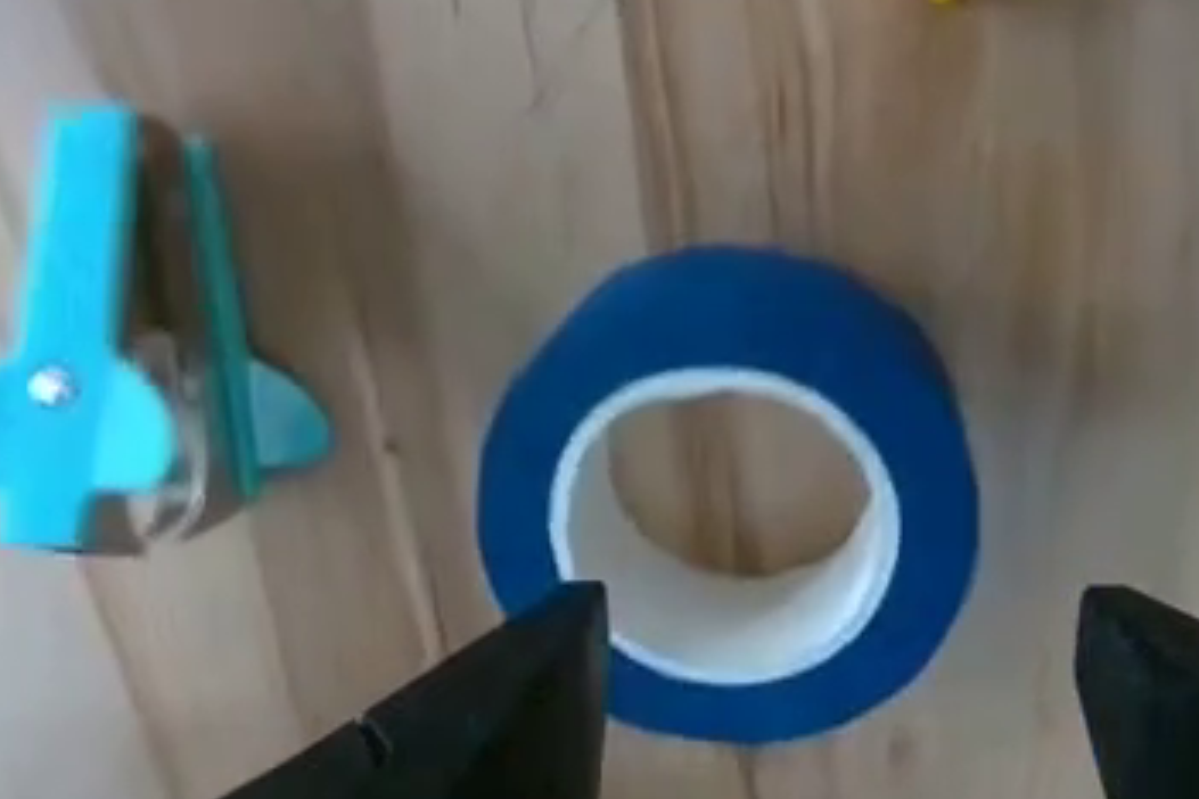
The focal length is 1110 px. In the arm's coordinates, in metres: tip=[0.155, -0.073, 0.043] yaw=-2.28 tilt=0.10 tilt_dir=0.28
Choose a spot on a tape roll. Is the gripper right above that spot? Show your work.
Tape roll: pixel (756, 660)
Going straight down, the gripper lands at: (849, 546)
Error right in the image ≈ -0.012 m
Error up in the image ≈ -0.015 m
Image right, in the arm's axes = (cos(yaw), sin(yaw)) = (cos(-2.28), sin(-2.28)) = (-0.651, -0.759)
Image up, in the arm's axes = (-sin(yaw), cos(yaw)) = (0.759, -0.651)
Move = error right × image right + error up × image up = -0.012 × (-0.651, -0.759) + (-0.015) × (0.759, -0.651) = (-0.004, 0.019) m
New position = tip + move = (0.155, -0.073) + (-0.004, 0.019) = (0.151, -0.054) m
Distance to move = √((-0.004)² + 0.019²) = 0.019 m
Lined up (within 0.02 m)? 0.019 < 0.02, so yes
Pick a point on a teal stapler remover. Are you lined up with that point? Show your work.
Teal stapler remover: pixel (128, 425)
Going straight down, the gripper lands at: (849, 546)
Error right in the image ≈ -0.082 m
Error up in the image ≈ 0.018 m
Image right, in the arm's axes = (cos(yaw), sin(yaw)) = (cos(-2.28), sin(-2.28)) = (-0.651, -0.759)
Image up, in the arm's axes = (-sin(yaw), cos(yaw)) = (0.759, -0.651)
Move = error right × image right + error up × image up = -0.082 × (-0.651, -0.759) + 0.018 × (0.759, -0.651) = (0.067, 0.051) m
New position = tip + move = (0.155, -0.073) + (0.067, 0.051) = (0.222, -0.022) m
Distance to move = √(0.067² + 0.051²) = 0.084 m
Lined up (within 0.02 m)? 0.084 ≥ 0.02, so no
